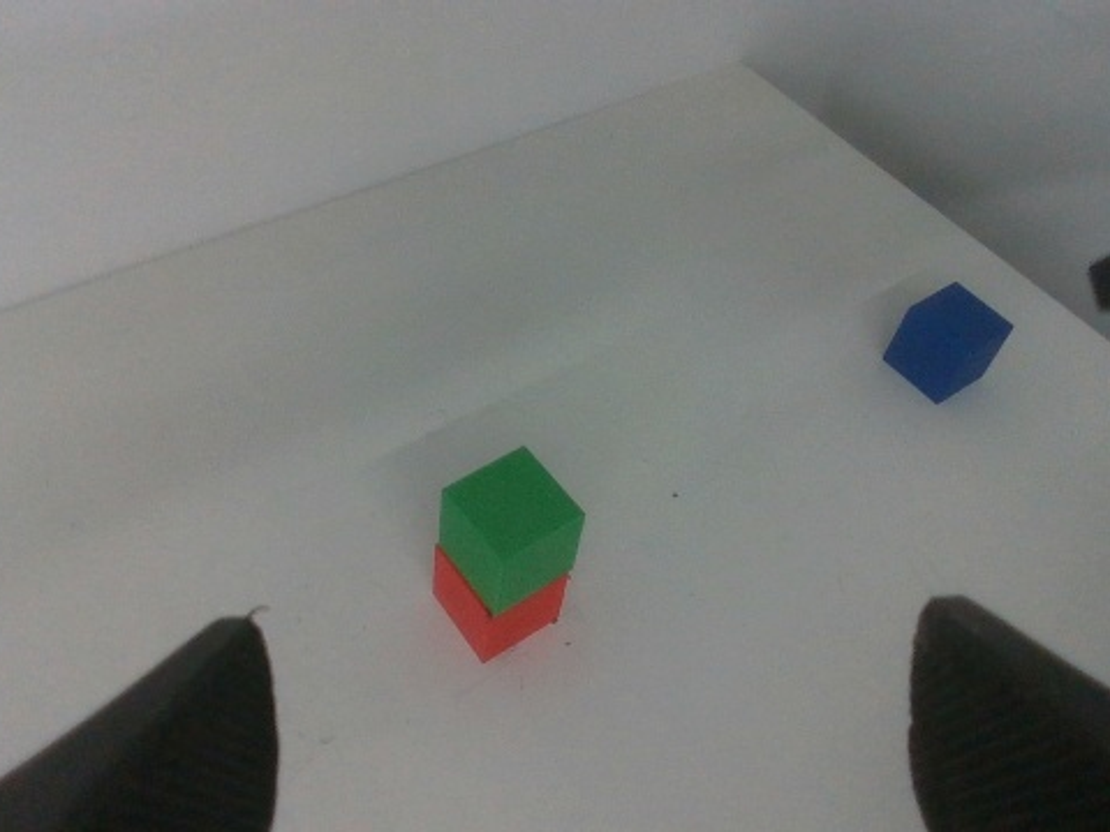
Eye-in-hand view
* **range the matte blue cube seen at (951,336) to the green cube seen at (507,511):** 345 mm
* **estimated width of the green cube seen at (507,511):** 67 mm
* **the matte blue cube seen at (951,336) width estimate:** 62 mm
* **the green cube seen at (507,511) depth from viewpoint:** 488 mm
